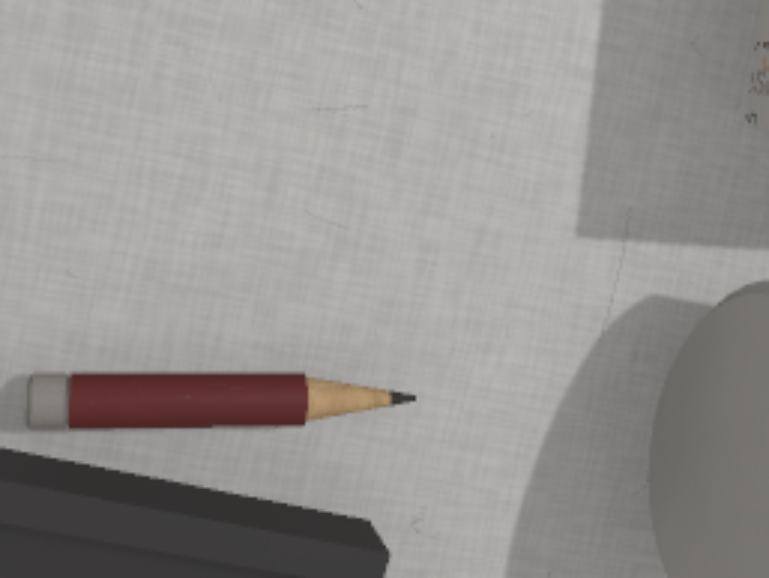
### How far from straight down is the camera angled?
18°

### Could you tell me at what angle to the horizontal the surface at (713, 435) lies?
90°

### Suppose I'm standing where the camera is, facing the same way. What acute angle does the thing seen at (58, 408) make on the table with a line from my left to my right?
4°

